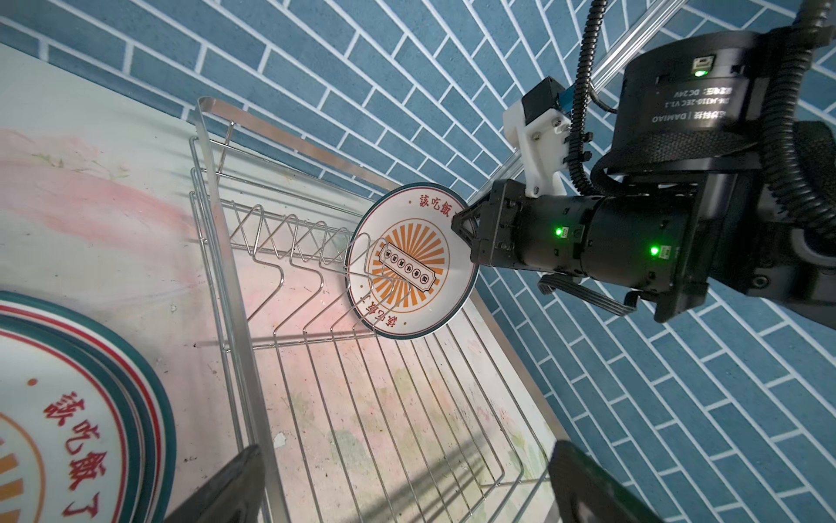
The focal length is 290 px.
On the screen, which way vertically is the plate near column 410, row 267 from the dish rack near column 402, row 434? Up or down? up
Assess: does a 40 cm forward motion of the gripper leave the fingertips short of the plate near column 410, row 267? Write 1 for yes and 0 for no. 0
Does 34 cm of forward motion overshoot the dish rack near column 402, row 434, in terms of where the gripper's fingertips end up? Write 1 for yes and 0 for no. 1
